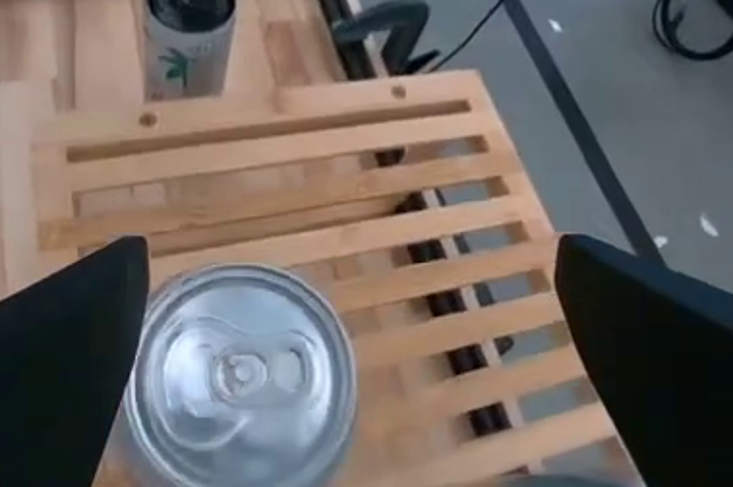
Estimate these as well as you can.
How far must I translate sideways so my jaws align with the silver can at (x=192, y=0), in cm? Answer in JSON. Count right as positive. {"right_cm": -7.8}
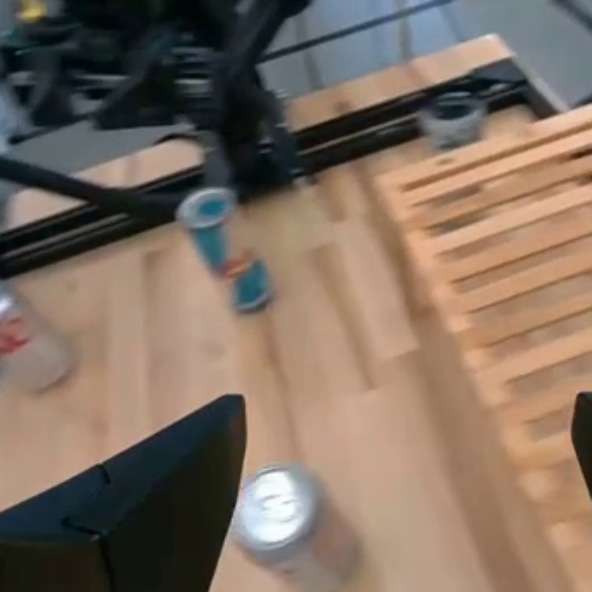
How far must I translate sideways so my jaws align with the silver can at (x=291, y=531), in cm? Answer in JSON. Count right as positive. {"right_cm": -5.4}
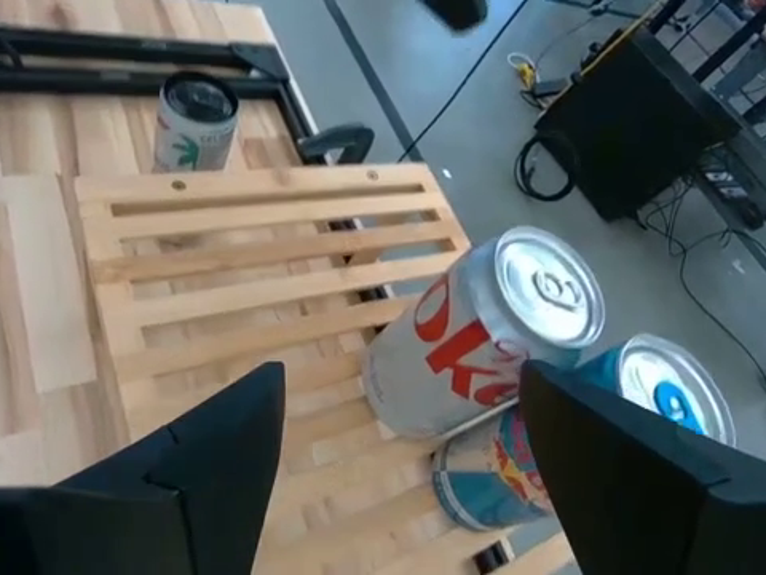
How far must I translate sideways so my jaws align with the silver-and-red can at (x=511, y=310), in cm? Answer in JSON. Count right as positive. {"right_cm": 4.6}
